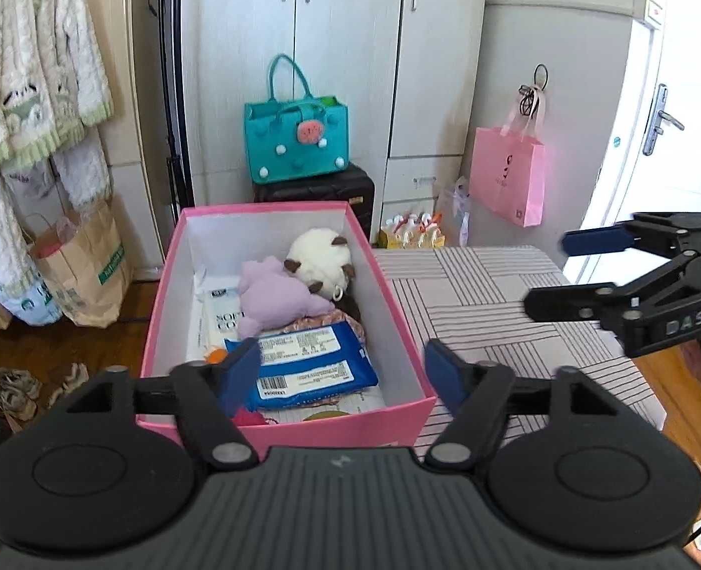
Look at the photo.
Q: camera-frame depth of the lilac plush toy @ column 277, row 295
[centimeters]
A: around 39.0 centimeters
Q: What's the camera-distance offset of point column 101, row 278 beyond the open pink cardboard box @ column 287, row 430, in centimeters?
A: around 73.7 centimeters
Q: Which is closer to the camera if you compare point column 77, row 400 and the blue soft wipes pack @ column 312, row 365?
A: point column 77, row 400
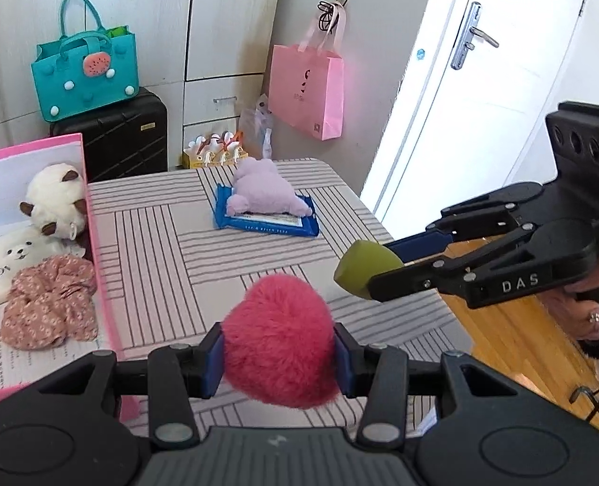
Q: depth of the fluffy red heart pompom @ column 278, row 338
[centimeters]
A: around 13.4 centimeters
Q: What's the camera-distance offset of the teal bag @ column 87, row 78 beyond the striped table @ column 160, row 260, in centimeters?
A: around 37.2 centimeters
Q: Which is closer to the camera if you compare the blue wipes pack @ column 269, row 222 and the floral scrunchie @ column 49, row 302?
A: the floral scrunchie
